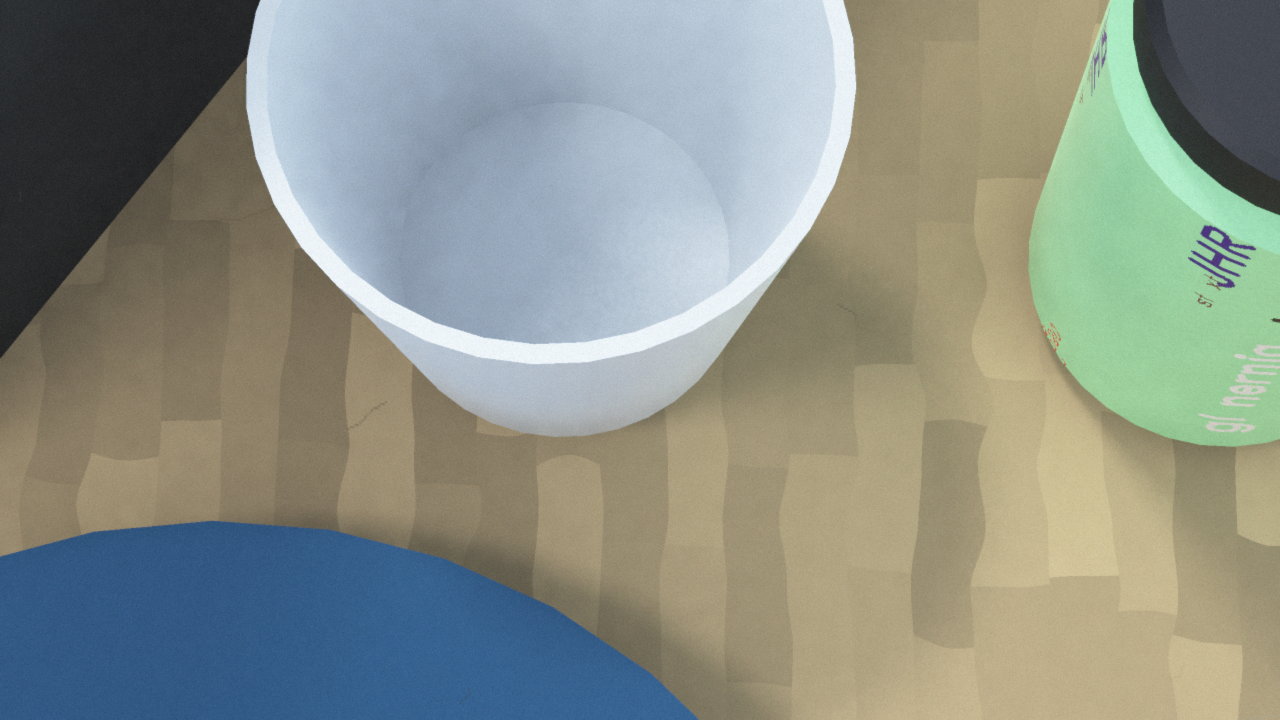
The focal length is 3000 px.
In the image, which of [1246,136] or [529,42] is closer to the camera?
[1246,136]

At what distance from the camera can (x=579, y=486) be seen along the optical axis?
51.5cm

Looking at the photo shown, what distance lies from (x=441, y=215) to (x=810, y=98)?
89 mm

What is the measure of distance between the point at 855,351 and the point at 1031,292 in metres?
0.033

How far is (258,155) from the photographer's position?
443mm

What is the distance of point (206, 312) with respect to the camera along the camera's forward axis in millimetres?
525

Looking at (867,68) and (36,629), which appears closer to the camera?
(36,629)

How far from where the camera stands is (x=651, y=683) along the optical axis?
1.576 feet

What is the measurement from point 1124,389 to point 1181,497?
0.085 feet

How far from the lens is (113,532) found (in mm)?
488

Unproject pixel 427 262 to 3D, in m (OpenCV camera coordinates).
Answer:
(-0.037, -0.017, 0.523)

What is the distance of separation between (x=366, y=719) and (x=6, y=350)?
9.5cm

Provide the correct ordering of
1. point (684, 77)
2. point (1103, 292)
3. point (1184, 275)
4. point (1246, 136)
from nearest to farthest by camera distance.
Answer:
point (1246, 136) → point (1184, 275) → point (1103, 292) → point (684, 77)

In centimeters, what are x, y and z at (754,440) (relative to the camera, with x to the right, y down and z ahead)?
(2.0, 1.4, 51.8)

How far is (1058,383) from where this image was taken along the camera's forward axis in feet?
1.708

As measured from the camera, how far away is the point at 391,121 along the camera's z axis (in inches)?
19.93

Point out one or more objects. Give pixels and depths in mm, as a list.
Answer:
- cup [552,181]: 528 mm

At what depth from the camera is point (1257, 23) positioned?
412 millimetres
